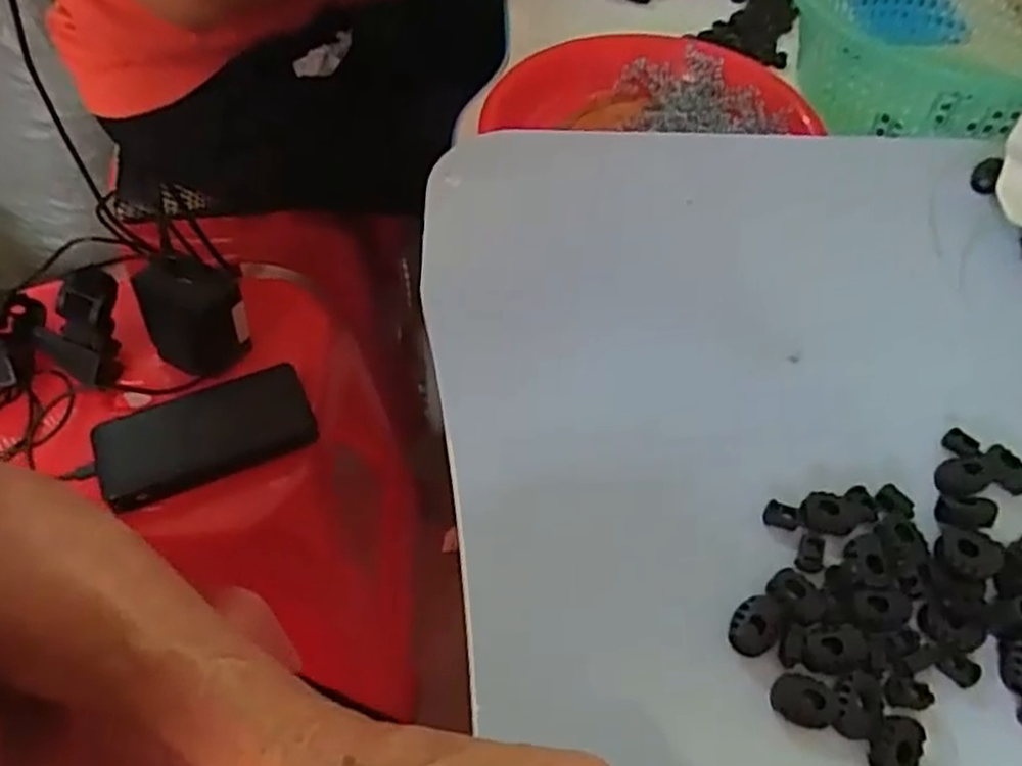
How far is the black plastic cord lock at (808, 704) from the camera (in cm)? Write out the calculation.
Edges: (769, 700), (837, 701)
True size ≈ 2.4 cm
Size in the image = √((837 − 769)² + (701 − 700)²) = 68 px
Focal length ≈ 790 px
Distance from the camera = focal length × true size / size in the image = 790 × 2.4 / 68 = 27.9 cm
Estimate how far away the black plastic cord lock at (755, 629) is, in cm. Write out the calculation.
Edges: (756, 595), (756, 657)
True size ≈ 2.3 cm
Size in the image = 657 − 595 = 62 px
Distance from the camera = focal length × true size / size in the image = 790 × 2.3 / 62 = 29.3 cm
